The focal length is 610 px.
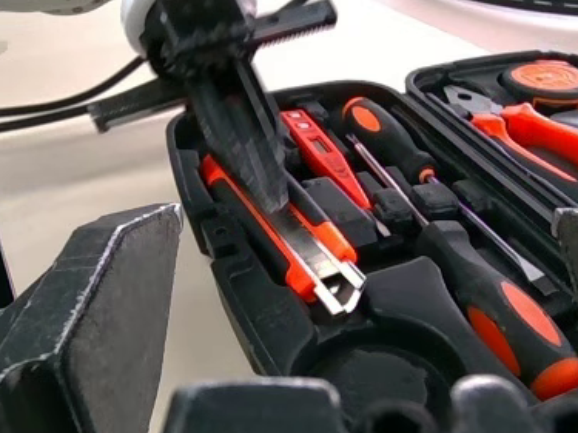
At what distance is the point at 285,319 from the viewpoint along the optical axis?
0.733ft

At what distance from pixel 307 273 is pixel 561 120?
184mm

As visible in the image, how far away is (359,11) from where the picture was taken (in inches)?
22.28

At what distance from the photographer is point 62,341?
0.204 ft

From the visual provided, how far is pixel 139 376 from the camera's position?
0.257 ft

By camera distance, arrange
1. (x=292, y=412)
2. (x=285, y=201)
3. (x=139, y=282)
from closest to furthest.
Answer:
(x=292, y=412) → (x=139, y=282) → (x=285, y=201)

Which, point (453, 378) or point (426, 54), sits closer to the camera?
point (453, 378)

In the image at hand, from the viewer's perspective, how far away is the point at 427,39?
1.627 ft

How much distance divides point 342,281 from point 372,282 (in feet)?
0.04

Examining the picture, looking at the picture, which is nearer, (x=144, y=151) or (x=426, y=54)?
(x=144, y=151)

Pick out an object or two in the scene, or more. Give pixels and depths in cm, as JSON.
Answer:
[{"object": "orange tester screwdriver", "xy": [313, 150], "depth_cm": 31.2}]

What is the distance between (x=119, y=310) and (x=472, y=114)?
30.8 centimetres

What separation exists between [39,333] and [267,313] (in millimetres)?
165

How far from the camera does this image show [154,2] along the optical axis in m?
0.25

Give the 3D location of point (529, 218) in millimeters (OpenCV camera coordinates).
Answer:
(106, 0, 262)

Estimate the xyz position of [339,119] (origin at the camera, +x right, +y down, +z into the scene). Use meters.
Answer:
(0.030, -0.057, 0.352)

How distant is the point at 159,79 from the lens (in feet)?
0.93

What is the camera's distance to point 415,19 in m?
0.54
